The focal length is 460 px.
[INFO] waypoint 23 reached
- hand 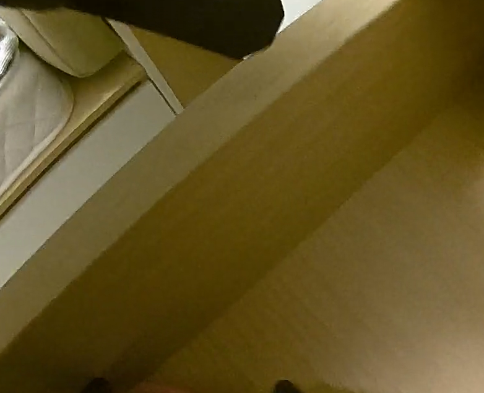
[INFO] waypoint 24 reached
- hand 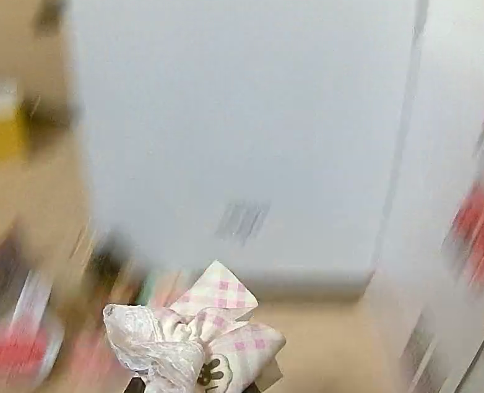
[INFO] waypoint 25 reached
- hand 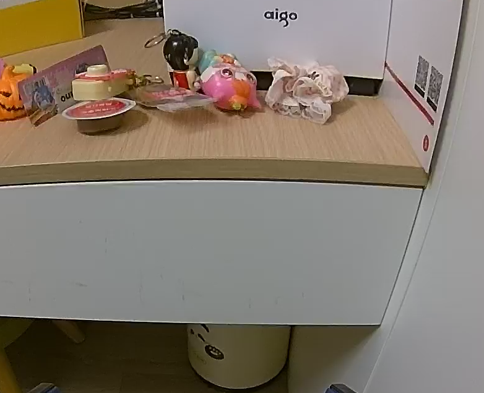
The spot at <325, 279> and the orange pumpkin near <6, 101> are 32 cm apart.
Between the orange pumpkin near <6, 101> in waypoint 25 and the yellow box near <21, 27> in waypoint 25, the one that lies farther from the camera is the yellow box.
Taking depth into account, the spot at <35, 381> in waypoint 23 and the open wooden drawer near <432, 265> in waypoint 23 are 15 cm apart.
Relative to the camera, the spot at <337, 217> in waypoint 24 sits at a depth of 31 cm.
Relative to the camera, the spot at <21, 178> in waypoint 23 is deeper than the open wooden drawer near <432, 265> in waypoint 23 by 50 cm.
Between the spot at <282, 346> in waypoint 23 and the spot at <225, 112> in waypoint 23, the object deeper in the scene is the spot at <282, 346> in waypoint 23.
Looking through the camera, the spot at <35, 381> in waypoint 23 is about 12 cm away.
